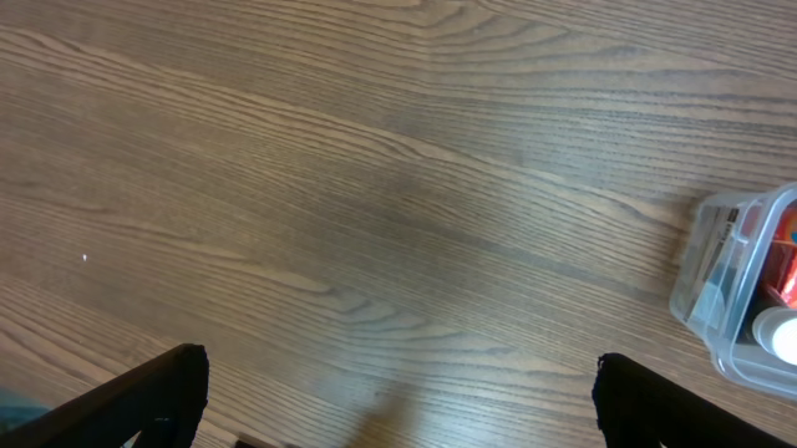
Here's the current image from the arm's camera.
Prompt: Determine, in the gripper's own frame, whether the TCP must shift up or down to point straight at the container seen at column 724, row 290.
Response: Down

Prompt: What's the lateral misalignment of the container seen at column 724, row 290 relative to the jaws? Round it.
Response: Right 0.22 metres

